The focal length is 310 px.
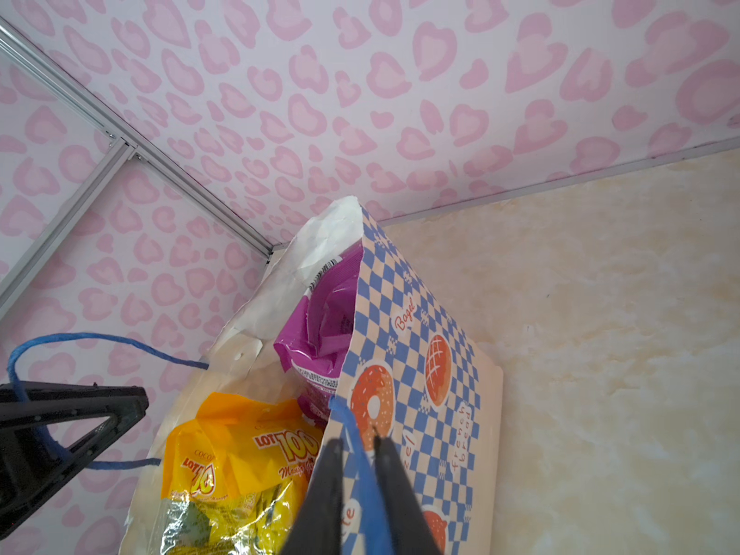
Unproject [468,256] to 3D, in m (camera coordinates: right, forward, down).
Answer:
(0.155, 0.503, -0.030)

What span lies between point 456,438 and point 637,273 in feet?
0.960

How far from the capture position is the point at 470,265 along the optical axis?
493 mm

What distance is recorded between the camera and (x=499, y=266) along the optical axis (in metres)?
0.466

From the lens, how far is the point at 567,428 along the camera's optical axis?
0.333 m

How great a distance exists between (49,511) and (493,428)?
77.7cm

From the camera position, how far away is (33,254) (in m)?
0.514

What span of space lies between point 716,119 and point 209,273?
944 millimetres

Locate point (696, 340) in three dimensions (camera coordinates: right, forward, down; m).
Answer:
(0.315, 0.315, 0.057)

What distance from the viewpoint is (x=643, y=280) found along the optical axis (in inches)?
14.29

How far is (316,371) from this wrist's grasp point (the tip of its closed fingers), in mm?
129

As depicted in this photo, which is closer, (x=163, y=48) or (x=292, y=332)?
(x=292, y=332)

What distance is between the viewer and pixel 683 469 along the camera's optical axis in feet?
0.914

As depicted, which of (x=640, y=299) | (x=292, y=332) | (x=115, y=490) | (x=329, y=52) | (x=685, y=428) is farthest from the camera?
(x=115, y=490)

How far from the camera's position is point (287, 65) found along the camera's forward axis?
46.7cm

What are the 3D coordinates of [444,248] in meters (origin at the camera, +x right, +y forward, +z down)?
(0.126, 0.538, -0.046)

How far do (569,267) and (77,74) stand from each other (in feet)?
2.952

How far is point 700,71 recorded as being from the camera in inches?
14.08

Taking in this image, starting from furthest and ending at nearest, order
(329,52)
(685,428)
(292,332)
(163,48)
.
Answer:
(163,48) > (329,52) > (685,428) > (292,332)

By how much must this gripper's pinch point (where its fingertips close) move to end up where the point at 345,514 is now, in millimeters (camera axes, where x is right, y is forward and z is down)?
(-8, 64, 63)

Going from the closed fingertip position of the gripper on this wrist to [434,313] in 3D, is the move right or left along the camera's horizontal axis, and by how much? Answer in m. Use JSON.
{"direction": "right", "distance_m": 0.058}

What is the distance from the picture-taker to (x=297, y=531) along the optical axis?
60mm

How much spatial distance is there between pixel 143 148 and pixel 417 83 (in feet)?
2.006

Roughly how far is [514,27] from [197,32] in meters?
0.441

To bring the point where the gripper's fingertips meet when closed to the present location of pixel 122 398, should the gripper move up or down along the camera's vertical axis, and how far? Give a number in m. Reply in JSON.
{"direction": "down", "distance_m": 0.023}

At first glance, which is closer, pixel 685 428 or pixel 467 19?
pixel 685 428

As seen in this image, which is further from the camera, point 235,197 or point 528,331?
point 235,197
